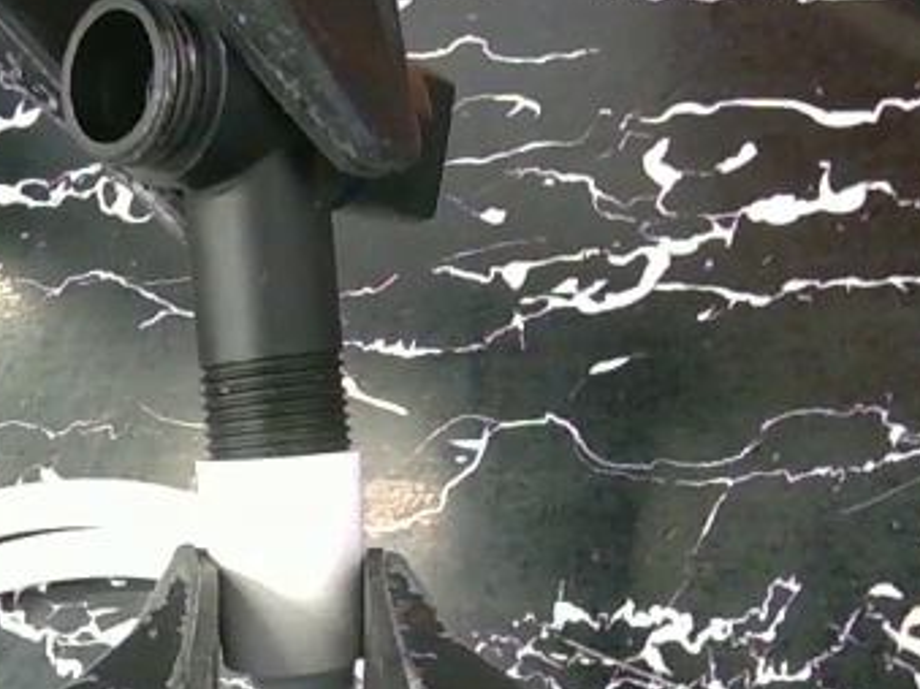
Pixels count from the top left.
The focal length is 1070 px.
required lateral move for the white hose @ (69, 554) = left
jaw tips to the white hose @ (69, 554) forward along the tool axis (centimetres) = 9
